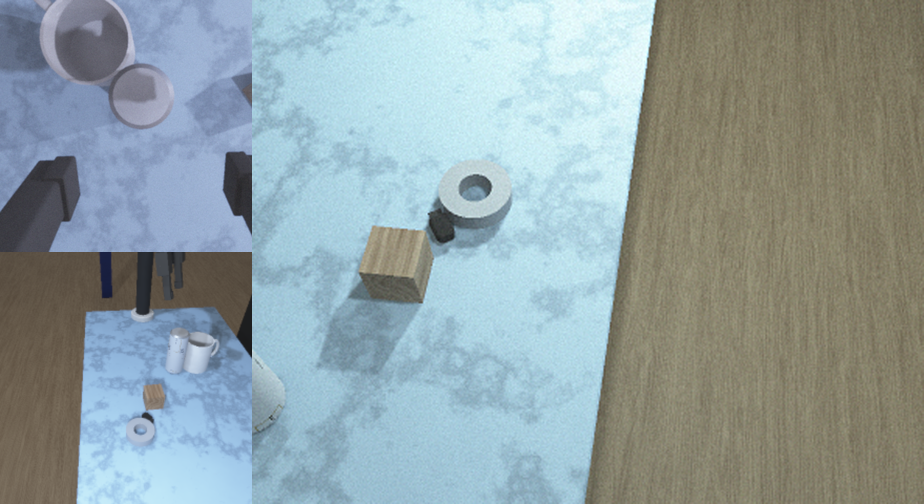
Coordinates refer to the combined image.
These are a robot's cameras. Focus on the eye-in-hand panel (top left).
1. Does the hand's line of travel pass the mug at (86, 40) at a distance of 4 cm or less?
nope
